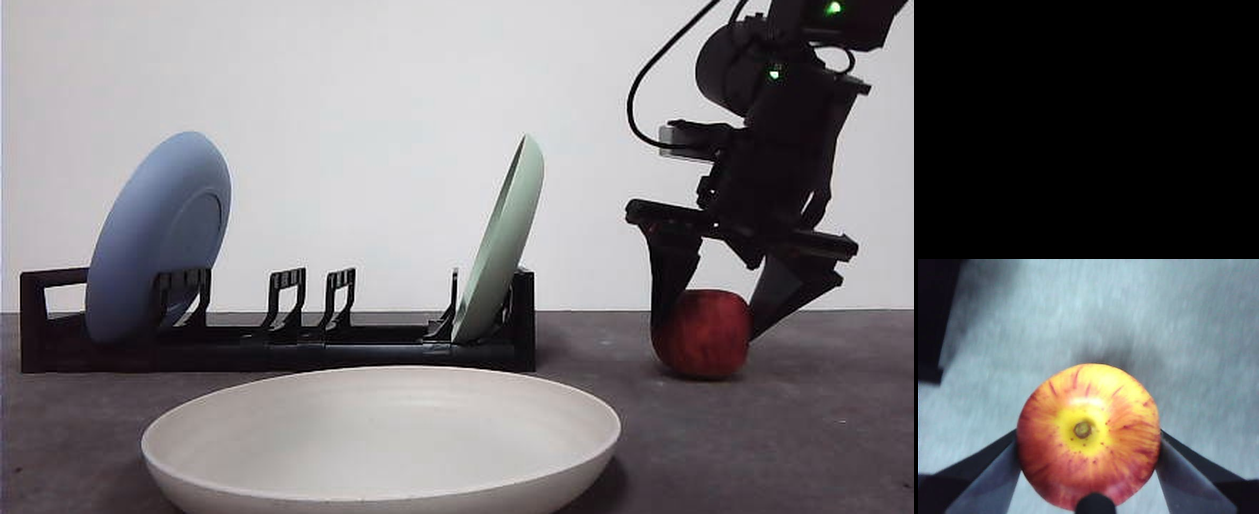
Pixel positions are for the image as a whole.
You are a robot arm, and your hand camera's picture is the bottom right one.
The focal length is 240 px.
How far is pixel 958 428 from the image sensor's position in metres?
0.18

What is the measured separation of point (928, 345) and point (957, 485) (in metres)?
0.13

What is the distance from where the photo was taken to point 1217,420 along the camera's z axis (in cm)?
15.7

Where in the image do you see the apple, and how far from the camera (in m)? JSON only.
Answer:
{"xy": [1088, 435], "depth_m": 0.097}

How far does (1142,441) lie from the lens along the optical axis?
0.10 metres

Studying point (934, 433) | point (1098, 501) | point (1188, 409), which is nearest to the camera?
point (1098, 501)

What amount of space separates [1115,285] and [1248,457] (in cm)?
14.6

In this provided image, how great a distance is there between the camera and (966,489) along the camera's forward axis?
0.271 feet

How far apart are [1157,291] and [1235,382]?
0.08 m

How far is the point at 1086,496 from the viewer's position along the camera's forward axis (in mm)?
64

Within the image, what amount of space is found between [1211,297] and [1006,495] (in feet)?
0.57

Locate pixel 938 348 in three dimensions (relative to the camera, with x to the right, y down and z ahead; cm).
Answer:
(-11.6, -2.8, 18.2)

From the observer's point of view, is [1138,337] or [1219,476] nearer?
[1219,476]

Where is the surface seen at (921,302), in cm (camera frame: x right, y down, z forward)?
(-11.6, -5.7, 16.2)

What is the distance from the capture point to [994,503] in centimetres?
10.4

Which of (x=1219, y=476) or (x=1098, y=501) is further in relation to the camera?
(x=1219, y=476)

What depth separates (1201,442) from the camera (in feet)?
0.52

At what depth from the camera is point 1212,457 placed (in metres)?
0.15
